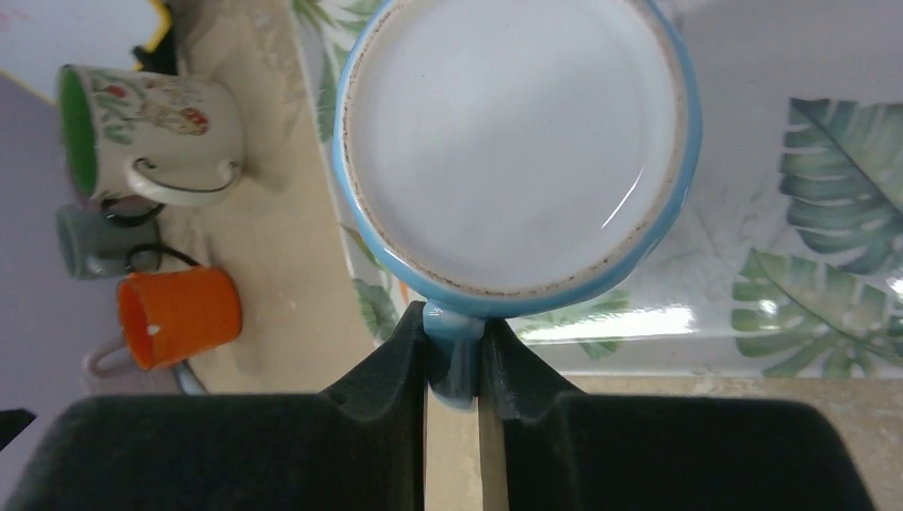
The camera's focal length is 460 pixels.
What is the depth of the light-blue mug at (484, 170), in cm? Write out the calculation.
Physical size ≈ 7.4 cm
Opposite edges: (335, 170), (693, 170)
Apparent size = 693 - 335 = 358 px
Distance from the camera = focal length × physical size / apparent size = 460 × 7.4 / 358 = 9.5 cm
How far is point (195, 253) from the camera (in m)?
0.520
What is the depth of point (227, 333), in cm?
46.5
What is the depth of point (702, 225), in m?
0.185
